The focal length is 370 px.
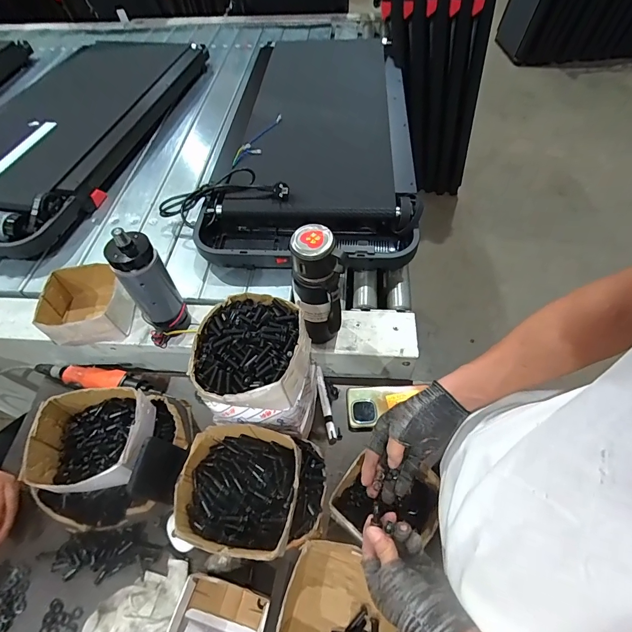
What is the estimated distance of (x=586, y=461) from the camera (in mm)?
271

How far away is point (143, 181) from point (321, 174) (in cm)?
65.0

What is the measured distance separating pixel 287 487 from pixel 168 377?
0.367 metres

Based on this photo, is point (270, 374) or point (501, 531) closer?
point (501, 531)

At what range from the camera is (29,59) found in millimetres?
1411

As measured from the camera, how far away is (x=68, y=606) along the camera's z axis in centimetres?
55.4

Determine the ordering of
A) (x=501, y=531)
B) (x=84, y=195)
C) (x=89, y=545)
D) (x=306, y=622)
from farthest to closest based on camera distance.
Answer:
(x=84, y=195)
(x=89, y=545)
(x=306, y=622)
(x=501, y=531)

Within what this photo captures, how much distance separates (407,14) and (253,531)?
1.656 meters

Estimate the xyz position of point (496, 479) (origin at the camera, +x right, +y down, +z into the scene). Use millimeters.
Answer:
(173, 156, 355)

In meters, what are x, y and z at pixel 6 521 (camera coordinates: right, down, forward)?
(-0.479, 0.318, 0.576)

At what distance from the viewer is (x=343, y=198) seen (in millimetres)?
1458

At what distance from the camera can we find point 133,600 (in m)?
0.529

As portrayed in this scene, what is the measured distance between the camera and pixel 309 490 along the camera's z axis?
1.828ft

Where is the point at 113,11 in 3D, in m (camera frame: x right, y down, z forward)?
(-0.850, -1.280, 1.562)

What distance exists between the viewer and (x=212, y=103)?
1.349m

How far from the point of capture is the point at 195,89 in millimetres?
1300

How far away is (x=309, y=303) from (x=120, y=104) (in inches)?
49.18

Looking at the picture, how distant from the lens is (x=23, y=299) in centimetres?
79.0

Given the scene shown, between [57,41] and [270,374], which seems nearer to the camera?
[270,374]

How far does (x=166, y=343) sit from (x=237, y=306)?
246 millimetres

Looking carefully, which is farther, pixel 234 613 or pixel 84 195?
pixel 84 195

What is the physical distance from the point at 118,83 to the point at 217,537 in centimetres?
149.0

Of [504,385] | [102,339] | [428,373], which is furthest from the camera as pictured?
[428,373]
